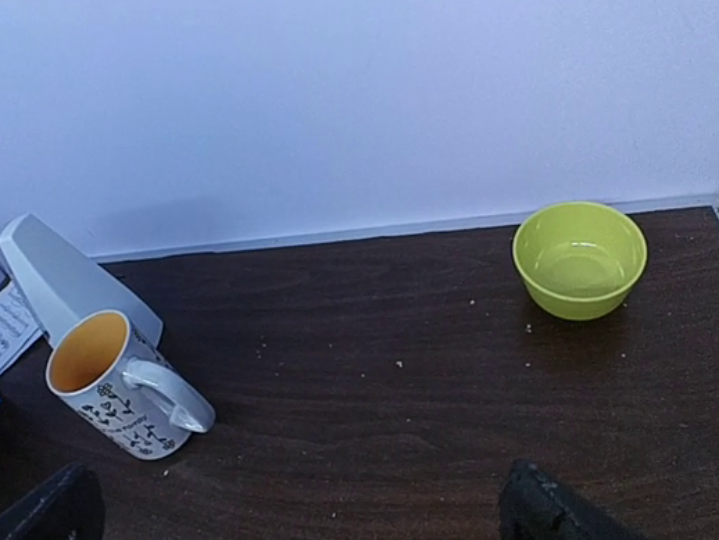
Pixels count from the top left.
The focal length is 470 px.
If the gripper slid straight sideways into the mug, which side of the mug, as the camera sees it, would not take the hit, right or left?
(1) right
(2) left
2
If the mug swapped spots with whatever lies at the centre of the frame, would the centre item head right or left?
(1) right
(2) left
2
